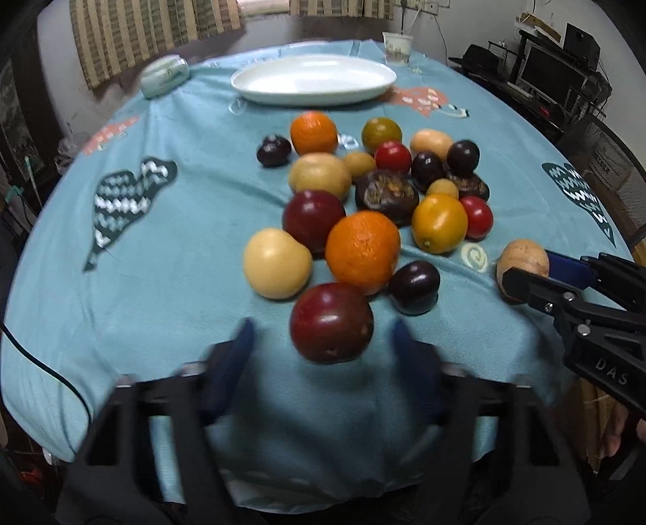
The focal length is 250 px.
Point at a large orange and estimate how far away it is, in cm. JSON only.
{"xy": [362, 251], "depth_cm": 11.8}
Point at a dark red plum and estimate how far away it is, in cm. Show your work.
Location: (331, 322)
Opposite edges: (289, 330), (372, 316)
Size in the image = sqrt((372 - 289)**2 + (330 - 316)**2) = 84 px
True size ~ 3.7 cm
Distance = focal length * true size / size in the image = 250 * 3.7 / 84 = 11.0 cm
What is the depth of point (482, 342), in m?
0.12
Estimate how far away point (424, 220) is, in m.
0.14
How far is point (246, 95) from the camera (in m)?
0.27
